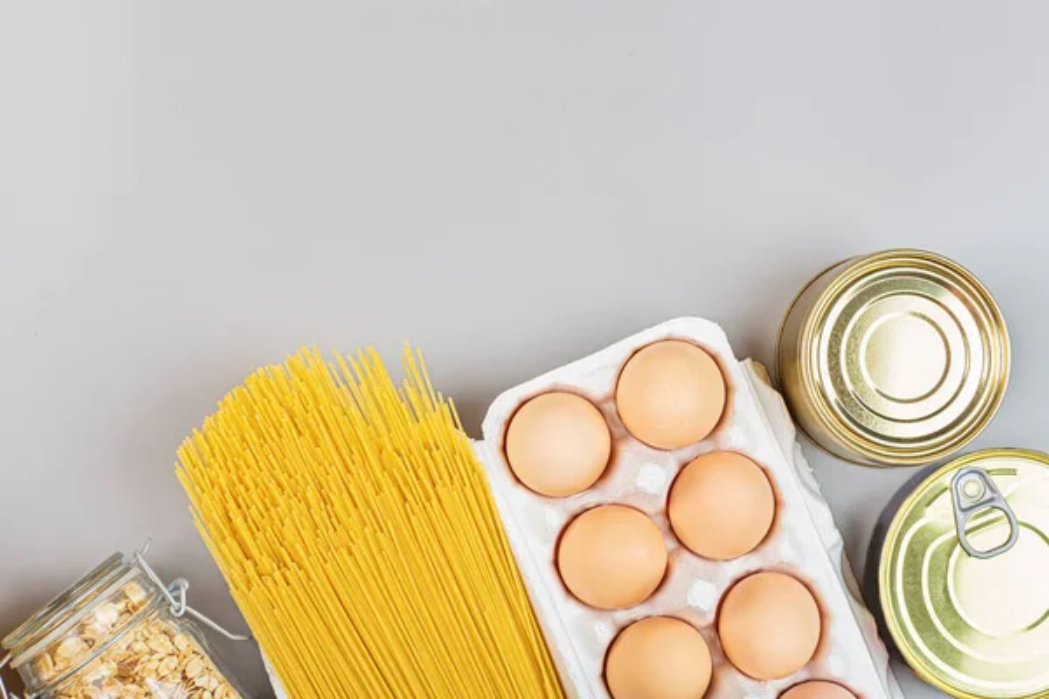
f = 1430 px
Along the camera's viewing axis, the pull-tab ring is 58 cm out.
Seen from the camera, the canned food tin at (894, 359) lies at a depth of 58 cm.
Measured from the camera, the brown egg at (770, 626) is 55 cm away.
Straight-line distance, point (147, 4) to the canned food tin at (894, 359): 36 cm.
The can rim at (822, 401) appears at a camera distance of 57 cm.
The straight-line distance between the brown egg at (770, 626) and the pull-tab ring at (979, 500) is 10 cm.
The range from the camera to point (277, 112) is 64 cm.
